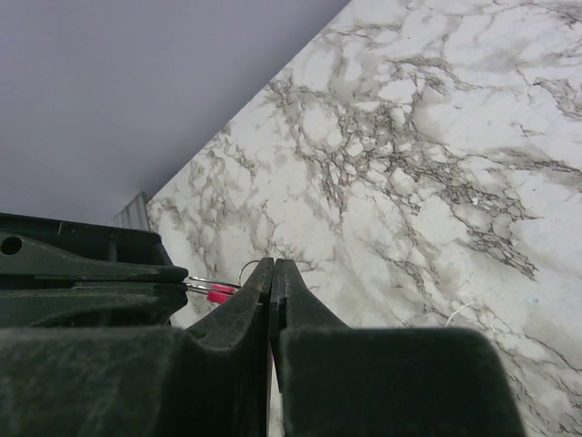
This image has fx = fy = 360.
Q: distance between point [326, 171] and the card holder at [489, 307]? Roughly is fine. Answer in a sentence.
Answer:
I can't see the card holder here.
depth of point [119, 91] relative to point [55, 313], how much more
Roughly is fine. Answer in a sentence.
Answer:
It's 491 millimeters deeper.
What's the depth of point [38, 95] in this frame? Roughly is fine. Answer in a sentence.
Answer:
Point [38, 95] sits about 579 millimeters away.
